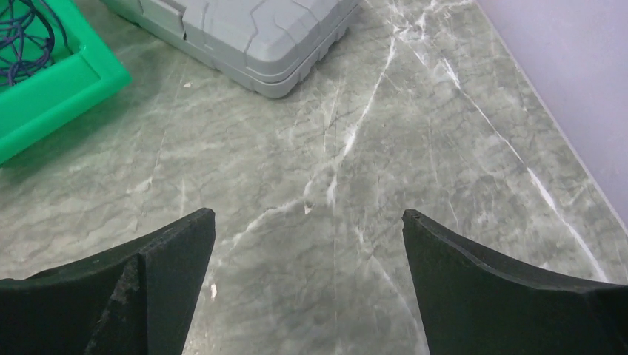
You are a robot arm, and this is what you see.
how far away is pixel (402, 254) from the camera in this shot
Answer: 7.6 inches
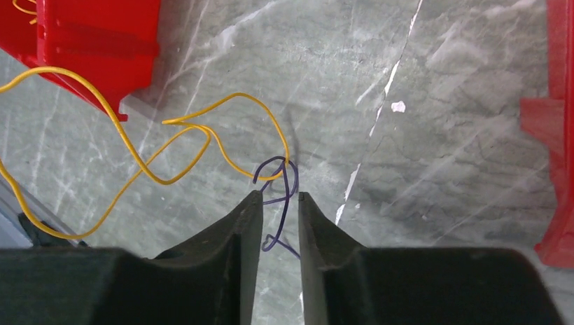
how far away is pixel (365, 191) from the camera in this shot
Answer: 6.9 inches
